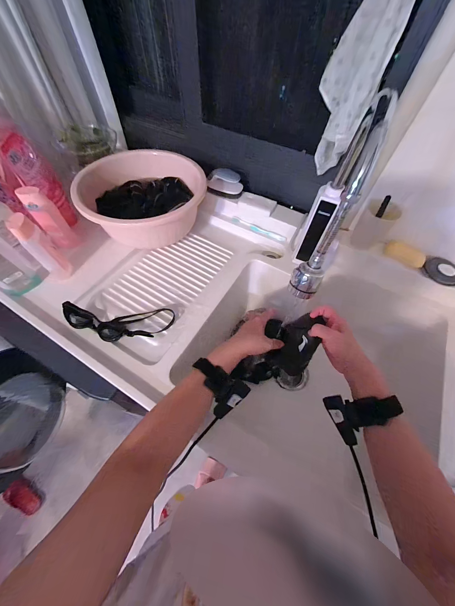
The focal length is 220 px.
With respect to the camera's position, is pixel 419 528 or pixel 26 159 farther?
pixel 26 159

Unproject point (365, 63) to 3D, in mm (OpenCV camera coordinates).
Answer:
(231, -402, 375)

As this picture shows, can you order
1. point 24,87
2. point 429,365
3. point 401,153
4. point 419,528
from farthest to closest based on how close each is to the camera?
point 24,87, point 429,365, point 401,153, point 419,528

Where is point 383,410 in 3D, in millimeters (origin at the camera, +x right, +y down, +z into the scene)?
(218, 150, 313)

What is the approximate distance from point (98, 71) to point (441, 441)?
4.114 ft

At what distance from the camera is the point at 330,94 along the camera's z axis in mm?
437

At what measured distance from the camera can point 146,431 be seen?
0.298 metres

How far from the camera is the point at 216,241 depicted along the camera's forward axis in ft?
2.411

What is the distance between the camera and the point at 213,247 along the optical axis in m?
0.676

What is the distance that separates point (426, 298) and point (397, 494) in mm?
470

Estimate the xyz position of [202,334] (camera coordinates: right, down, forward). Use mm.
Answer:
(-60, 75, 529)

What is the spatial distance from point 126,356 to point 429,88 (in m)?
0.744

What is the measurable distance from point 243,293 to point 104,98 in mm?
764

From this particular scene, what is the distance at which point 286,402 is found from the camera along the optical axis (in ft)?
2.406

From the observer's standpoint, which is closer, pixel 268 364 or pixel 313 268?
pixel 313 268

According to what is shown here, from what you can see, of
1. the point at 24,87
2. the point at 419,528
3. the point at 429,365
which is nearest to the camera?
the point at 419,528

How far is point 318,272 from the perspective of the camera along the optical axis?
362 millimetres

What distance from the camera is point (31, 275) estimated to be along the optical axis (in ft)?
1.783

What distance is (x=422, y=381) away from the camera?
51.2 centimetres

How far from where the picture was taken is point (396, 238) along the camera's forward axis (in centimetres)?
55.4

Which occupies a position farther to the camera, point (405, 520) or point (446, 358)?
point (446, 358)

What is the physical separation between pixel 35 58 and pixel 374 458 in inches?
44.44

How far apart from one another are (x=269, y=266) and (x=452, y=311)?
1.509 ft
